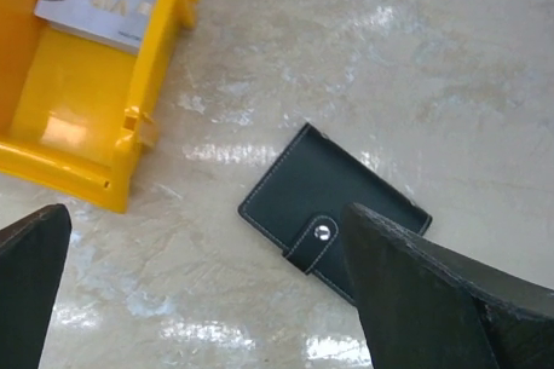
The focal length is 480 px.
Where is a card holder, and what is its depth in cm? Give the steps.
Position in the image: (295, 206)
Edge pixels: (296, 266), (370, 169)
Apparent size = √((370 − 296)² + (266 − 169)²) = 122 px
Real size ≈ 7.9 cm
Distance = focal length × real size ÷ apparent size = 480 × 7.9 ÷ 122 = 31.1 cm
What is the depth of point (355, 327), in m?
0.32
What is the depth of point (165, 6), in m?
0.27
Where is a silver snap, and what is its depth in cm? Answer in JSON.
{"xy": [322, 232], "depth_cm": 30.7}
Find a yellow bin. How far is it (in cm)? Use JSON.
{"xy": [45, 105], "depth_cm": 34.6}
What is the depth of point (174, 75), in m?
0.34
